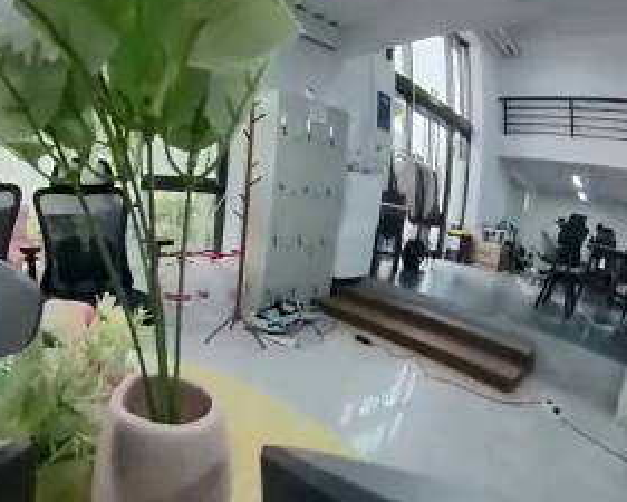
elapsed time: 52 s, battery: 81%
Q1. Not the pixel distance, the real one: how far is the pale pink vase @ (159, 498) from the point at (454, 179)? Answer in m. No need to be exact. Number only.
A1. 7.0

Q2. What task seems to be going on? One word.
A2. Unclear

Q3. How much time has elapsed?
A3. The elapsed time is 52 s.

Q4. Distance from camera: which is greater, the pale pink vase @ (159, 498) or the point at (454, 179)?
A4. point at (454, 179)

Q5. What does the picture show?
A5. A bright, high-ceilinged indoor space with a potted plant up close, and lockers, office chairs and wooden steps behind it.

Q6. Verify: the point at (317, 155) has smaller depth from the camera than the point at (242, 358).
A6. no

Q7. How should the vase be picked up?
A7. Grip it gently but firmly around its body and keep it upright so the stems don't tip it over.

